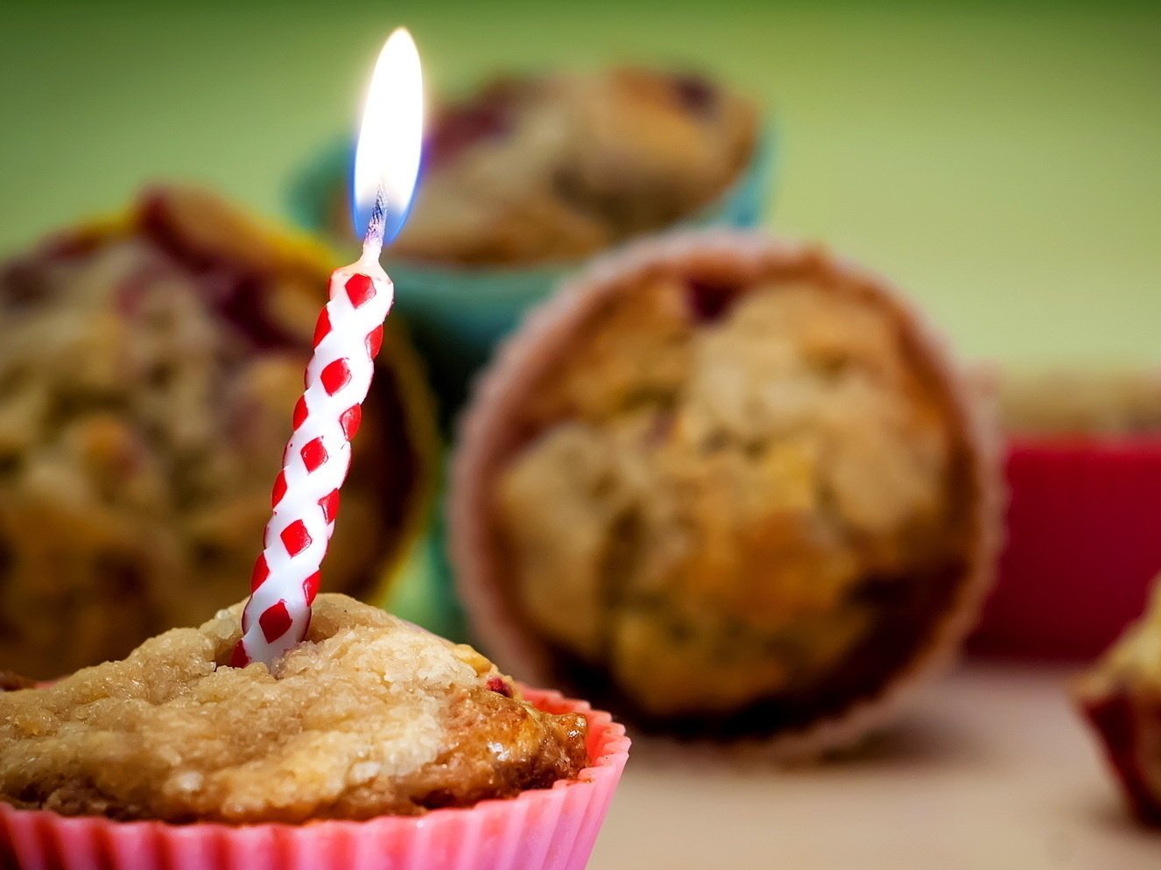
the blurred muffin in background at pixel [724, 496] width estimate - 2.7 in
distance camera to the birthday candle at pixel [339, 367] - 8.8 in
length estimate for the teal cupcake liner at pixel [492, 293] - 2.6 in
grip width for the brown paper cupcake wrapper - 2.8 in
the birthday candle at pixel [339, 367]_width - 0.2 in
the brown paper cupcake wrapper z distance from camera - 13.3 in
